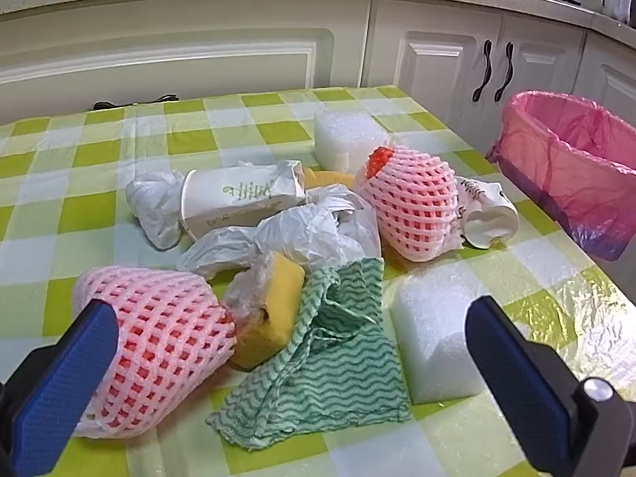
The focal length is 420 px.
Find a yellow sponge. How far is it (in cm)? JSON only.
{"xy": [261, 338], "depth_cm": 21.5}
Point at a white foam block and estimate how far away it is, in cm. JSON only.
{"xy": [432, 304], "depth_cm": 25.5}
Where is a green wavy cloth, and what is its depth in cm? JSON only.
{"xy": [337, 375], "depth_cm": 24.2}
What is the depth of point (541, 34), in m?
0.738
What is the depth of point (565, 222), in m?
0.403
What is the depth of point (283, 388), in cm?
22.8
